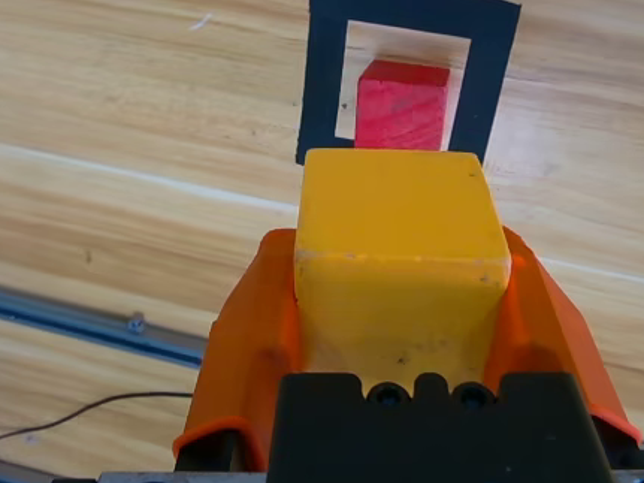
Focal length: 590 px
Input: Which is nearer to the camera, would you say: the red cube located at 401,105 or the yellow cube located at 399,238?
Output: The yellow cube.
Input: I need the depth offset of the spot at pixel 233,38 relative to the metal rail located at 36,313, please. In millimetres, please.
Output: About -114 mm.
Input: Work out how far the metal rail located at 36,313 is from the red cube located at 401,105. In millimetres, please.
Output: About 305 mm.
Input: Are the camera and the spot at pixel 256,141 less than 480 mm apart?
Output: Yes.
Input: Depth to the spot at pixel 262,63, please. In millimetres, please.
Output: About 311 mm.
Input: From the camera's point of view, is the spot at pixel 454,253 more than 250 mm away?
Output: No.
